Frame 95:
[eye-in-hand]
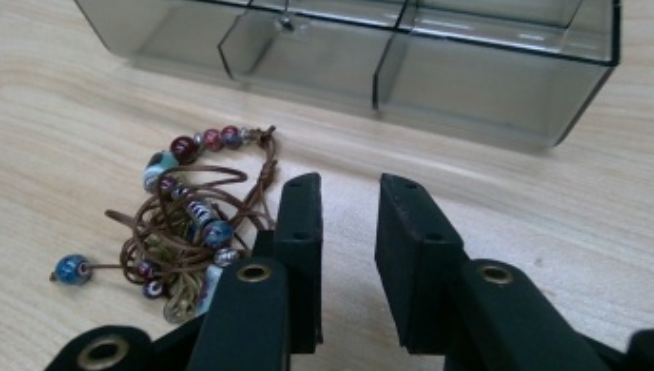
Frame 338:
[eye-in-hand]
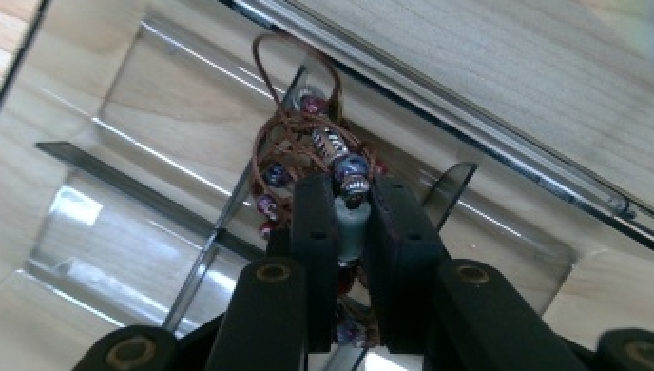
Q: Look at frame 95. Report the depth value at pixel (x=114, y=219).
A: 0.144 m.
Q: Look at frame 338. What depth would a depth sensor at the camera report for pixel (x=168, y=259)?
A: 0.151 m.
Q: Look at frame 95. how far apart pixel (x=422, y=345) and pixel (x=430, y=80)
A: 0.083 m.
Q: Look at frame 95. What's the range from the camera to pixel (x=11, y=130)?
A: 0.173 m.
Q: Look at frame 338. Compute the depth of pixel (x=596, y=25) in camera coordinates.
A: 0.147 m.
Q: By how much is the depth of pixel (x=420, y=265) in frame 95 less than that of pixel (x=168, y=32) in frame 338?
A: 0.069 m.
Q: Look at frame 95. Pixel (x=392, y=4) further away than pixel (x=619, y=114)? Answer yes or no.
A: Yes.
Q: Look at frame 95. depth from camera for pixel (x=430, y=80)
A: 0.130 m.
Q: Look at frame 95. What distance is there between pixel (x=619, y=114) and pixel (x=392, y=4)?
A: 0.104 m.
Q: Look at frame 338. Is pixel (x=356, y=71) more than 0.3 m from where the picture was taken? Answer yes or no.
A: No.
